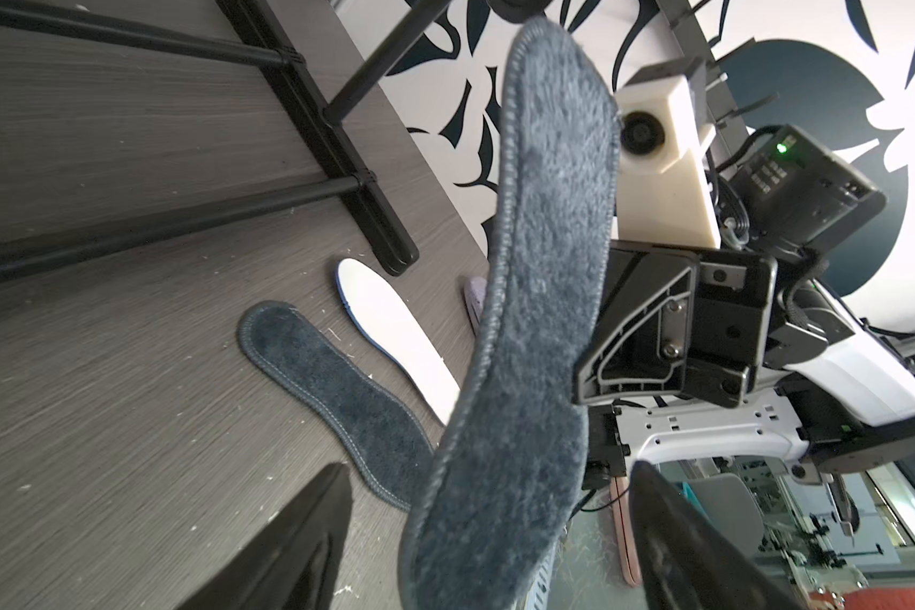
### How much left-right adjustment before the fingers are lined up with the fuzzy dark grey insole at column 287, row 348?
Best guess: 17.1 cm left.

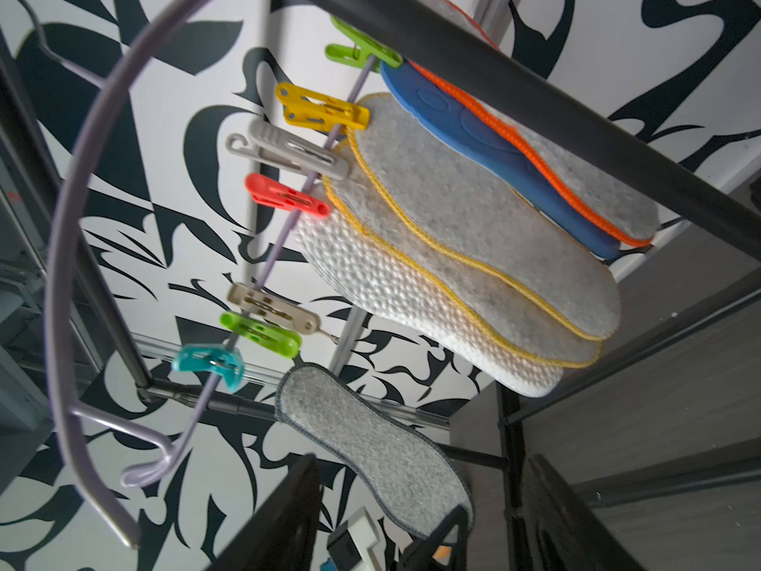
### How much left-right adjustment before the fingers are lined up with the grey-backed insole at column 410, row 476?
Best guess: 2.0 cm left.

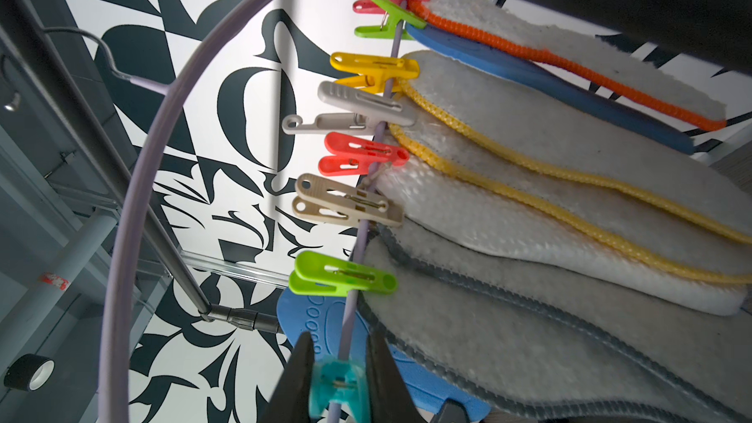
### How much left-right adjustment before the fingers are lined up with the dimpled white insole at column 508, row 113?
Best guess: 9.8 cm right.

